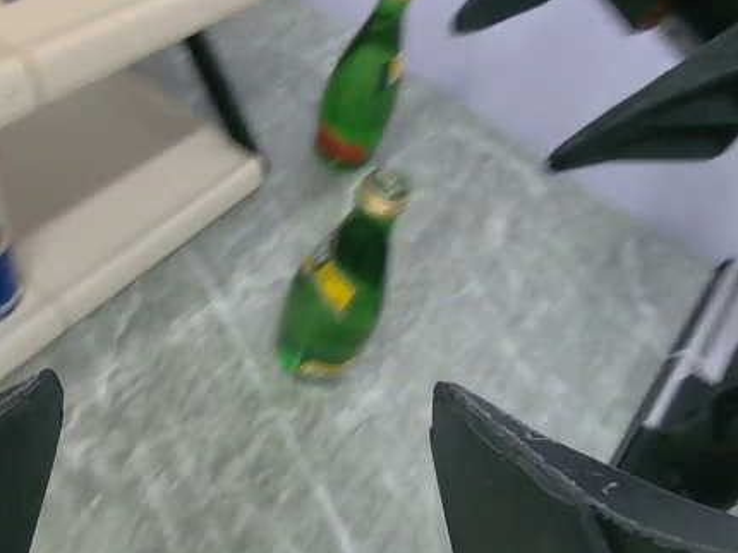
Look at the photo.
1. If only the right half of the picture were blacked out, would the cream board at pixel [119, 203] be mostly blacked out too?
no
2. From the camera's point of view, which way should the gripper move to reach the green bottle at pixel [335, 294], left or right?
right
